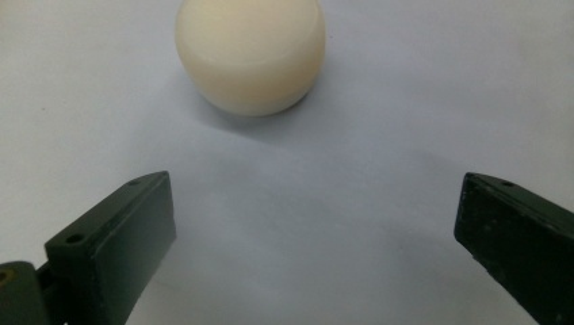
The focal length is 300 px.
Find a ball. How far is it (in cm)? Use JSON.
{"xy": [251, 52], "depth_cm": 11.5}
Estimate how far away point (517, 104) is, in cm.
14.5
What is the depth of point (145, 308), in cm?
11.4
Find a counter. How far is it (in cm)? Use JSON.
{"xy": [420, 102], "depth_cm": 14.7}
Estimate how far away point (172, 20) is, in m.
0.171
